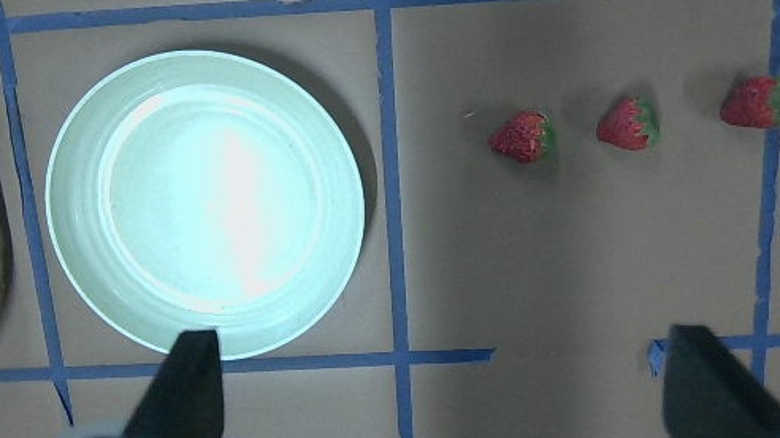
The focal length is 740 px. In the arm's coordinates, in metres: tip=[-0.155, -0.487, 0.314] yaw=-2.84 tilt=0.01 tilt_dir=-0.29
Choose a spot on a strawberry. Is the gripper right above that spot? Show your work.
Strawberry: pixel (761, 102)
Spot straight below the gripper: (422, 130)
Gap right in the picture ≈ 0.194 m
Gap up in the picture ≈ 0.018 m
Picture right, in the arm's axes = (cos(yaw), sin(yaw)) = (cos(-2.84), sin(-2.84)) = (-0.955, -0.297)
Picture up, in the arm's axes = (-sin(yaw), cos(yaw)) = (0.297, -0.955)
Move = gap right × picture right + gap up × picture up = 0.194 × (-0.955, -0.297) + 0.018 × (0.297, -0.955) = (-0.180, -0.075) m
Target = tip + move = (-0.155, -0.487) + (-0.180, -0.075) = (-0.335, -0.562) m
Length of the move = √((-0.180)² + (-0.075)²) = 0.195 m
Lined up (within 0.02 m)? 0.195 ≥ 0.02, so no
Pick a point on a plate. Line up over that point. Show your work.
Plate: pixel (205, 202)
Spot straight below the gripper: (422, 130)
Gap right in the picture ≈ -0.139 m
Gap up in the picture ≈ -0.045 m
Picture right, in the arm's axes = (cos(yaw), sin(yaw)) = (cos(-2.84), sin(-2.84)) = (-0.955, -0.297)
Picture up, in the arm's axes = (-sin(yaw), cos(yaw)) = (0.297, -0.955)
Move = gap right × picture right + gap up × picture up = -0.139 × (-0.955, -0.297) + (-0.045) × (0.297, -0.955) = (0.119, 0.084) m
Target = tip + move = (-0.155, -0.487) + (0.119, 0.084) = (-0.036, -0.403) m
Length of the move = √(0.119² + 0.084²) = 0.146 m
Lined up before moving (within 0.02 m)? 0.146 ≥ 0.02, so no
